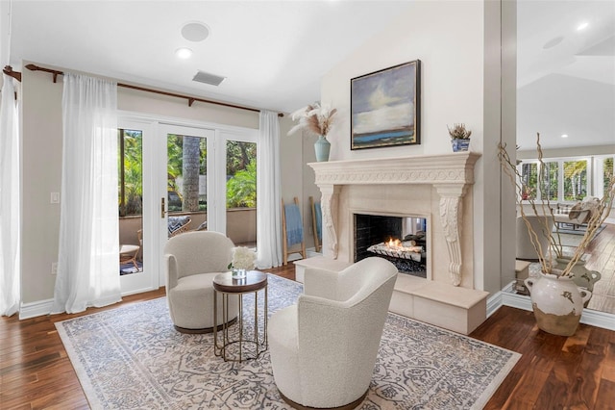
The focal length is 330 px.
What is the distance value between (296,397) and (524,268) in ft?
10.3

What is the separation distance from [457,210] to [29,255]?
427 centimetres

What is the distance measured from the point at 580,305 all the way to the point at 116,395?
355 cm

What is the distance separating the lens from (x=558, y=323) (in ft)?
9.04

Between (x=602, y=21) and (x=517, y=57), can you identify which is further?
(x=517, y=57)

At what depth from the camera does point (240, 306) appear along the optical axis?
2600mm

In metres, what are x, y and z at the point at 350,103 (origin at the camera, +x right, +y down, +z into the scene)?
(0.54, -1.27, 4.14)

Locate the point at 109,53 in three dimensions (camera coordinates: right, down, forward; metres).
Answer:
(-2.04, -1.56, 3.41)

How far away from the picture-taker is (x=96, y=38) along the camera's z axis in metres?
3.19

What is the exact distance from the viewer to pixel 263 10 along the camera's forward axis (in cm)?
313

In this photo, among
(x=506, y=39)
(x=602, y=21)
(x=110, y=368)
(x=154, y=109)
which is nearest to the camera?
(x=110, y=368)

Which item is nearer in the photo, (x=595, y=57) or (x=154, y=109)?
(x=595, y=57)

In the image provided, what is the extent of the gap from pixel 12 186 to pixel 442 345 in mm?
4451

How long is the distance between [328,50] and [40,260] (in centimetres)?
387

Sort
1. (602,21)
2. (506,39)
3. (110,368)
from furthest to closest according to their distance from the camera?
(506,39)
(602,21)
(110,368)

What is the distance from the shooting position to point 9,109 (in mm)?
3469

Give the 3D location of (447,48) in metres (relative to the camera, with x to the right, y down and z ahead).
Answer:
(1.39, -1.55, 3.29)

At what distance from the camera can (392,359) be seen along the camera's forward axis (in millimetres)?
2449

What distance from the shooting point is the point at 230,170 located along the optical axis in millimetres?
4973

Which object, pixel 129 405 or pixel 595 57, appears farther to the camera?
pixel 595 57

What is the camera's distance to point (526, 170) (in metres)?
3.46

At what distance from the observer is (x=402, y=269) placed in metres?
3.99

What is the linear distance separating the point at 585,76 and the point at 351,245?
2.89m
